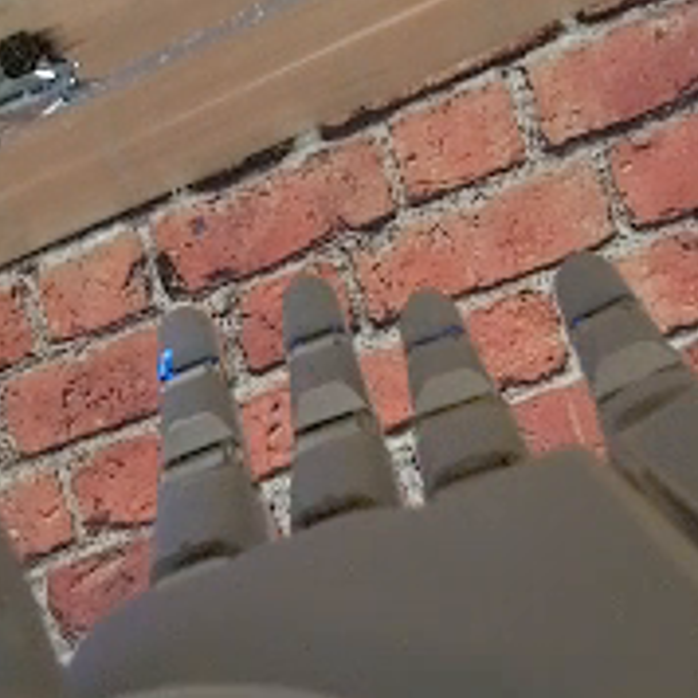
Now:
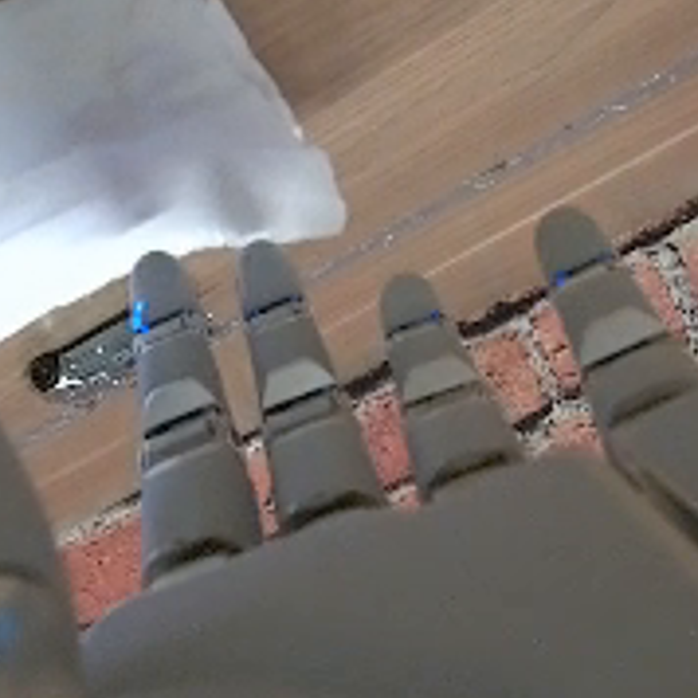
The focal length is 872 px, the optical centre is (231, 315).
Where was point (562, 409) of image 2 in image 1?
[410, 216]
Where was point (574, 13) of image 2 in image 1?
out of view
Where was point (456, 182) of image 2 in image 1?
out of view
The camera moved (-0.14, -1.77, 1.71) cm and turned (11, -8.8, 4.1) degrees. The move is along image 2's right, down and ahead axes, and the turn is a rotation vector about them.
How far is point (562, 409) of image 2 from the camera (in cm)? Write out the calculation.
Same point in image 1: (410, 216)
Lens distortion: small, but non-square pixels can throw off triangulation
Depth ≈ 58.8 cm
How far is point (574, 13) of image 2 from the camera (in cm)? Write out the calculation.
Same point in image 1: out of view, so can't triangulate
Depth ≈ 25.0 cm
